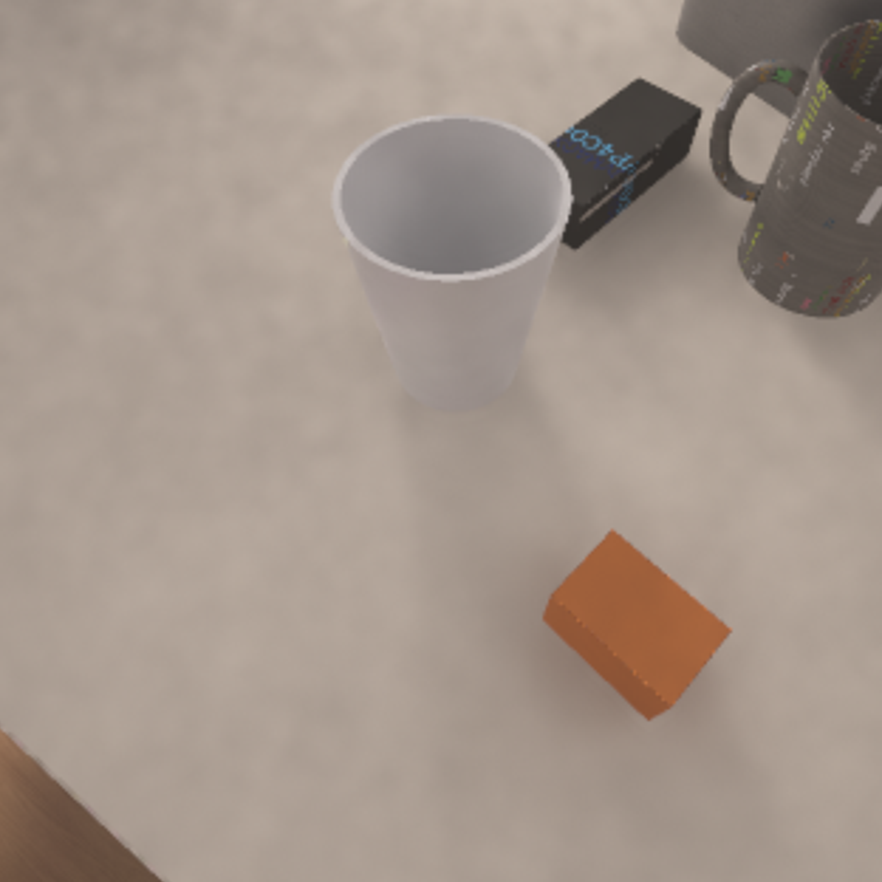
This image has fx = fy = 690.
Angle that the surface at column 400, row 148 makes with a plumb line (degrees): 8
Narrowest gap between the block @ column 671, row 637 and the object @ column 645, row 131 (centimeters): 18
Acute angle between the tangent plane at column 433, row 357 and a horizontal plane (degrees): 83
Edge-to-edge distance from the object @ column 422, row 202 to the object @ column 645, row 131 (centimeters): 6
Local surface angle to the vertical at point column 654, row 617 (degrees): 90
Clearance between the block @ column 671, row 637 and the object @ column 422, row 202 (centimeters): 9
